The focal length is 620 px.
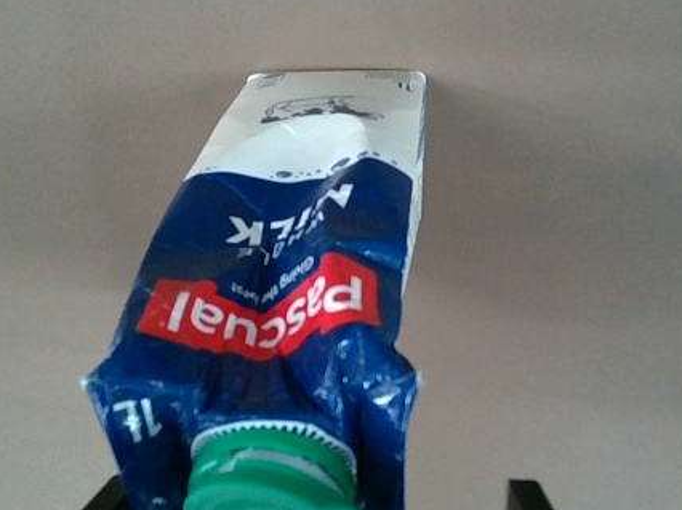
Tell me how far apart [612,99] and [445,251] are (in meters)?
0.101

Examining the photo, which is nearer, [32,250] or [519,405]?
[32,250]

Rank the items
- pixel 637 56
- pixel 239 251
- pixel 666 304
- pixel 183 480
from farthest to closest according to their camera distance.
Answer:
pixel 666 304 → pixel 637 56 → pixel 239 251 → pixel 183 480

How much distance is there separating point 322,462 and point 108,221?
0.781 feet

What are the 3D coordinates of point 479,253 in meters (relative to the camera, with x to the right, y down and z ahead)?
(0.068, -0.001, 0.300)

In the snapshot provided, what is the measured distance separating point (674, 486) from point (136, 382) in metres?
0.388

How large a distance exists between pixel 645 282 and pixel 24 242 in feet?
1.025

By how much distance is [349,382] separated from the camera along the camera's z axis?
0.349ft

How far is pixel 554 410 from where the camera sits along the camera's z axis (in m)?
0.351

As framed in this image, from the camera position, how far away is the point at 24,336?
354 millimetres

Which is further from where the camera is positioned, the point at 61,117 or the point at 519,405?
the point at 519,405

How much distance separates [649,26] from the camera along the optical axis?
0.238m

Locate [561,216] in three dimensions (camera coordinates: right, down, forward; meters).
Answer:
(0.103, -0.018, 0.285)

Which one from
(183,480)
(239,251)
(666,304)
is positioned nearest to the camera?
(183,480)

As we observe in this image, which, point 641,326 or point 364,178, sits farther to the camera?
point 641,326

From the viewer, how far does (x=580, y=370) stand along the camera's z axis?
33.4 cm

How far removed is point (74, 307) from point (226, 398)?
261mm

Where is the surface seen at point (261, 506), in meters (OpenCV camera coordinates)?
(-0.013, 0.041, 0.102)

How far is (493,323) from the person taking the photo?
1.056ft

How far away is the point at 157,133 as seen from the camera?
28.1 centimetres

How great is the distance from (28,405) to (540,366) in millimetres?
306

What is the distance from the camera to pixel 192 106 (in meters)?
0.273

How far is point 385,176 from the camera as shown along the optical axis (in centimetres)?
15.5
